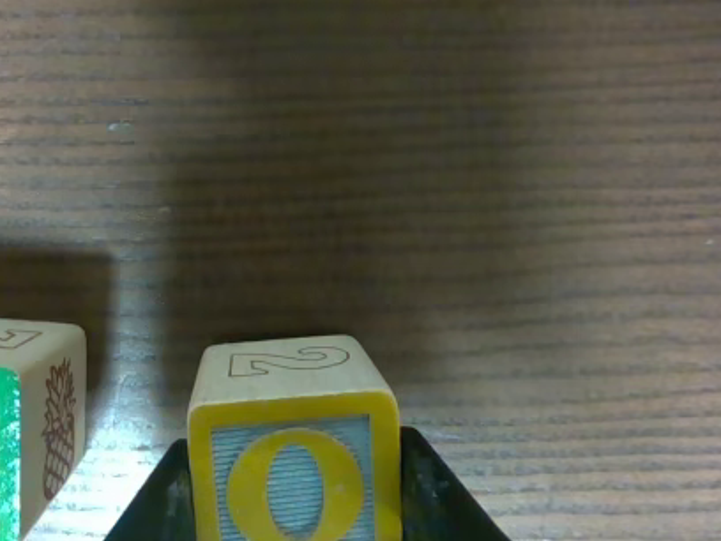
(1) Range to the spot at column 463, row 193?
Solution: About 0.114 metres.
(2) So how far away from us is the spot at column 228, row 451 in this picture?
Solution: About 0.077 metres.
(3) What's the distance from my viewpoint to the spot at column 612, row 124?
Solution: About 0.117 metres.
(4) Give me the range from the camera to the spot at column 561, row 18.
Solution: About 0.113 metres.
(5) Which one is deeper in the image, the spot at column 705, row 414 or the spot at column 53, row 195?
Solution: The spot at column 705, row 414.
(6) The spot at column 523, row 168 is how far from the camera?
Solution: About 0.116 metres.
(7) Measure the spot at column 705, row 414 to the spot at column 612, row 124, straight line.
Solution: About 0.063 metres.
